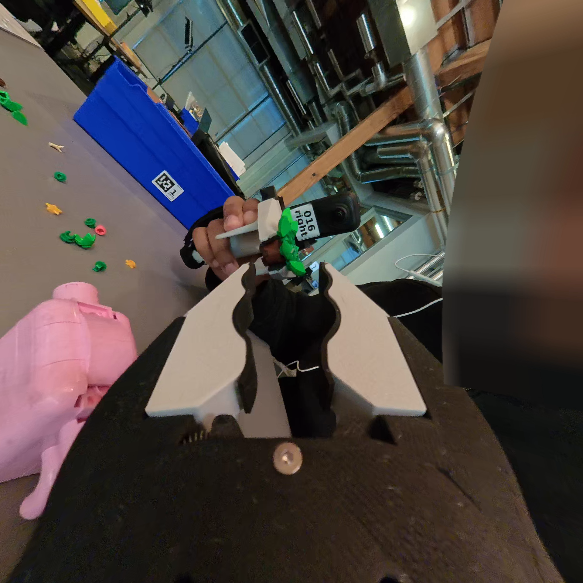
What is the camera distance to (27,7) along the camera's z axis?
1.362 metres

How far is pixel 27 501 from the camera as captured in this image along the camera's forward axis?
7.8 centimetres

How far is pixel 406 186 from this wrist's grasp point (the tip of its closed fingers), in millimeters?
4256

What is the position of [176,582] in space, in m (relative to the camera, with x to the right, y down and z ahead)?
(-0.017, 0.043, 0.036)

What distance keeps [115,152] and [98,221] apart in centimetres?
21.2

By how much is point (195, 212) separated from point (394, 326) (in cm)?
43.8

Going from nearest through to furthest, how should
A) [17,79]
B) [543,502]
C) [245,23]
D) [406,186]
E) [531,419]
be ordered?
[543,502], [531,419], [17,79], [406,186], [245,23]

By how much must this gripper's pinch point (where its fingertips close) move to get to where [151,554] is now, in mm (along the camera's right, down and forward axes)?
(-22, 56, -114)

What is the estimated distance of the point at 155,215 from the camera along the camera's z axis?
1.203 feet

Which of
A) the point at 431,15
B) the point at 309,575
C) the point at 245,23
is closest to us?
the point at 309,575

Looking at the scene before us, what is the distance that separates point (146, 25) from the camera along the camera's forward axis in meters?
4.740

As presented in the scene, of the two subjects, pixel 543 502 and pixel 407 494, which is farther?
pixel 543 502

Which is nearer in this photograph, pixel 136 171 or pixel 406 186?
pixel 136 171

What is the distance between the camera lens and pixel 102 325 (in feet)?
0.319

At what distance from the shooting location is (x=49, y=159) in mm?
232

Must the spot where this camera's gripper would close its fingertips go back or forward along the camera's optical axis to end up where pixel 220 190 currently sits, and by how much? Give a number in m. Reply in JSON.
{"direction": "forward", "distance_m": 0.276}

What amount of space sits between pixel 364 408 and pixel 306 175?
3.038 m

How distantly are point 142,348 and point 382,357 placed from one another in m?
0.172

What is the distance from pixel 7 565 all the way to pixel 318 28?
5003 mm

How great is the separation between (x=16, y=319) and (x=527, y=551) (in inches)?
7.73

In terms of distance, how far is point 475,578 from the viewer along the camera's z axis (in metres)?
0.037

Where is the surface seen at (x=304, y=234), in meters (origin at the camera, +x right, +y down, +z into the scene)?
(0.016, -0.071, 0.304)

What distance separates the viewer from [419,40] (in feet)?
6.616

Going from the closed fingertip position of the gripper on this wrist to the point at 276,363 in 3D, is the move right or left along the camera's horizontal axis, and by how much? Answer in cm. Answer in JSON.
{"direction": "left", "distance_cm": 2.7}

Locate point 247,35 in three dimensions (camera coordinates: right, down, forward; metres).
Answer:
(-0.863, -4.959, 4.747)

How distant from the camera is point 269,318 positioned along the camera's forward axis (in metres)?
0.396
